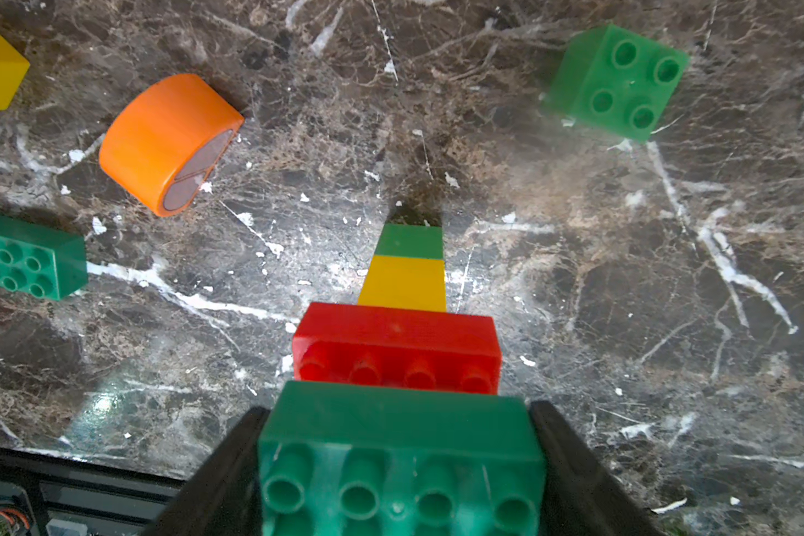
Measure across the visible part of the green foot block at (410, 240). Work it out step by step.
True size: about 3.2 cm
Opposite edges: (378, 239), (443, 243)
Size in pixels = sqrt((443 - 378)^2 + (243 - 239)^2) = 65 px
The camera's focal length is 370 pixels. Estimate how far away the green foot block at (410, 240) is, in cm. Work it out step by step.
Distance from the camera = focal length * true size / size in pixels = 370 * 3.2 / 65 = 18.2 cm
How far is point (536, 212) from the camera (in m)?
0.192
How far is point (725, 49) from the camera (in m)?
0.163
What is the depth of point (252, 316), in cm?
22.8
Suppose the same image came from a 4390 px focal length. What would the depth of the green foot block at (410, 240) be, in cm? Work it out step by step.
Distance from the camera = focal length * true size / size in pixels = 4390 * 3.2 / 65 = 216.1 cm
